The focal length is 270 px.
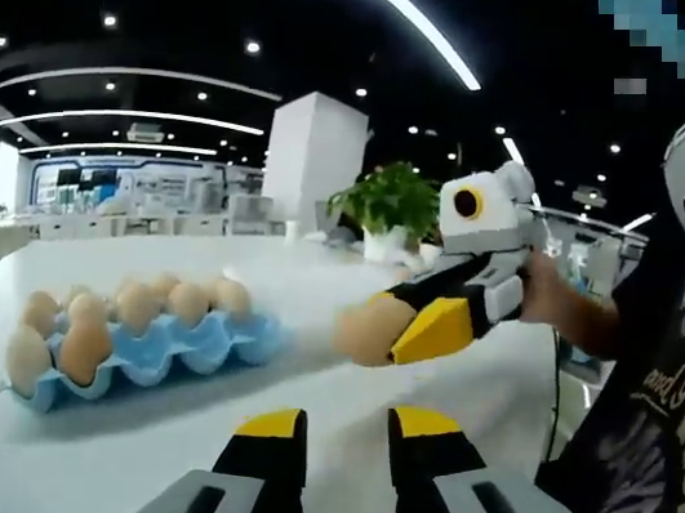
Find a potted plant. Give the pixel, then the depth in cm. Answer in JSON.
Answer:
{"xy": [392, 204], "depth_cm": 80.6}

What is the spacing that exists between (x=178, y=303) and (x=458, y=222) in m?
0.244

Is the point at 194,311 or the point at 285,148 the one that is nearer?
the point at 194,311

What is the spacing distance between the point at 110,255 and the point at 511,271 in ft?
2.457

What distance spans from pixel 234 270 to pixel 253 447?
35.4cm

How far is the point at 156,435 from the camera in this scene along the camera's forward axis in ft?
0.350

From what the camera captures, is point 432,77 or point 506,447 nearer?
point 506,447

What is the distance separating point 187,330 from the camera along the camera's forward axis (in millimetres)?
186

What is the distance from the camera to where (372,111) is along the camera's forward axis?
400.8cm

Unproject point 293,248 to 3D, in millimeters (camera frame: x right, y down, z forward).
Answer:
(-168, -30, 931)

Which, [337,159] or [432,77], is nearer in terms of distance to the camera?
[432,77]

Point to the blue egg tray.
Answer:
[164,348]

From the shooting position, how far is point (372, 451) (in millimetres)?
132

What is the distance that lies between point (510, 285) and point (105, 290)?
0.480 m

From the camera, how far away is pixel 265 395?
0.174 m

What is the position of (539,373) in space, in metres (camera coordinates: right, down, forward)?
(0.233, 0.130, 0.237)

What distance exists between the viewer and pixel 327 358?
9.51 inches

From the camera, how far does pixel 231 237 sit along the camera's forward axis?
102.2 centimetres

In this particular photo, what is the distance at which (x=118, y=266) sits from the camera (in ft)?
1.363
